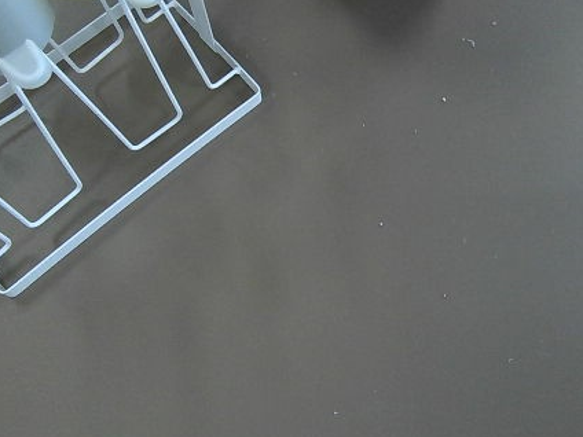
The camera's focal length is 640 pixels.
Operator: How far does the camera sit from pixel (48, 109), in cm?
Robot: The depth of pixel (48, 109) is 48.4 centimetres.
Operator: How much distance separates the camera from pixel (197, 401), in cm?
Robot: Relative to the camera, pixel (197, 401) sits at a depth of 41.9 centimetres.
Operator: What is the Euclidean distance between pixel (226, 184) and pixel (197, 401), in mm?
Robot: Measured in 3D, the distance from pixel (226, 184) to pixel (197, 401) is 151 millimetres.
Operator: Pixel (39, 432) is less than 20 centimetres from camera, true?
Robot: No.
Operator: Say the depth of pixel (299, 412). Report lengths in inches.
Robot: Along the camera's viewing axis, pixel (299, 412) is 16.4 inches out.
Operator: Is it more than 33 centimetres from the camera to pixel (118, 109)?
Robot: Yes.
